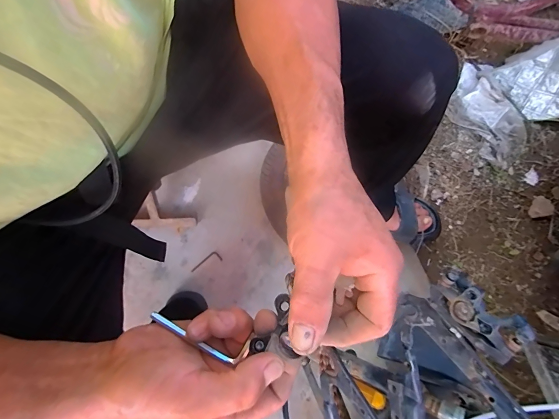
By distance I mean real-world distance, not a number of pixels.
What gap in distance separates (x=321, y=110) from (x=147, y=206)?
61.3cm

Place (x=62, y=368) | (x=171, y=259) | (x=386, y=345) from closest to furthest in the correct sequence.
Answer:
(x=62, y=368)
(x=386, y=345)
(x=171, y=259)

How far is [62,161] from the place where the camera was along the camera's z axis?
0.967 ft

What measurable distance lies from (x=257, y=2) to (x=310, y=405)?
76.8 cm

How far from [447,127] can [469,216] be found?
0.26 metres

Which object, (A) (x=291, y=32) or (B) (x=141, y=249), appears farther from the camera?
(B) (x=141, y=249)

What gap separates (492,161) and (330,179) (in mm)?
898

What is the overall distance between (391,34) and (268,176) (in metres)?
0.45

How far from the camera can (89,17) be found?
0.738 ft

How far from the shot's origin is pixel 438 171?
91.1cm

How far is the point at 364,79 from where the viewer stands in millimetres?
316

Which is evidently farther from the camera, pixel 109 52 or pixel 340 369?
pixel 340 369

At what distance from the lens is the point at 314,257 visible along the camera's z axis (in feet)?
0.65

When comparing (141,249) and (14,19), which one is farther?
(141,249)

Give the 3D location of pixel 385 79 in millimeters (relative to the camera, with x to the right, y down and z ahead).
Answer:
(101, -124, 313)

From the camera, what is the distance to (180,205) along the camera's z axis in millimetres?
805

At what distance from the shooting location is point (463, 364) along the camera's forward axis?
34.4 cm

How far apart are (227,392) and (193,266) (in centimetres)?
62.4

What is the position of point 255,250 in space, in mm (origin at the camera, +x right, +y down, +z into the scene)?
(-58, 98, 788)

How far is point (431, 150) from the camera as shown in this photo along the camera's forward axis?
0.93 meters

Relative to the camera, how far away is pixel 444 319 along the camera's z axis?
13.74 inches

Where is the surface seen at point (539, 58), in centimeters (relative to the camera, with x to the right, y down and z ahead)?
(73.1, -42.5, 92.9)

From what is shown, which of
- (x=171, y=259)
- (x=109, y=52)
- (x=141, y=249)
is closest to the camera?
(x=109, y=52)
